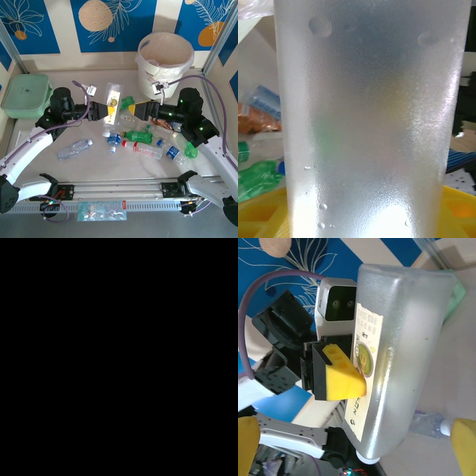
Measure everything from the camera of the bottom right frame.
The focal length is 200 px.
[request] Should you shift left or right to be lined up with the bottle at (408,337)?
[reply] For the bottle at (408,337), it's right.
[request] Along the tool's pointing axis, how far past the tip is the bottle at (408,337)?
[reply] Approx. 2.2 inches.
